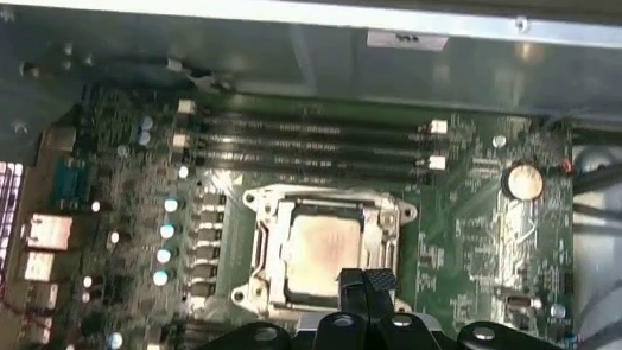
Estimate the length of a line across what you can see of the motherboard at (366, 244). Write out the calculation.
Physical size: about 30.6 cm
Edge pixels: (29, 236), (571, 250)
Size in the image = sqrt((571 - 29)^2 + (250 - 236)^2) = 542 px
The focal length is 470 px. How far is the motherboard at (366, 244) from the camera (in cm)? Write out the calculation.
Distance = focal length * physical size / size in the image = 470 * 30.6 / 542 = 26.5 cm
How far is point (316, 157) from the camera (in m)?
0.286
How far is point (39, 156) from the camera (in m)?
0.263
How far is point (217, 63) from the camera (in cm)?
24.9
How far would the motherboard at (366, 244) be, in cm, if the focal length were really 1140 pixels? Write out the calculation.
Distance = focal length * physical size / size in the image = 1140 * 30.6 / 542 = 64.4 cm
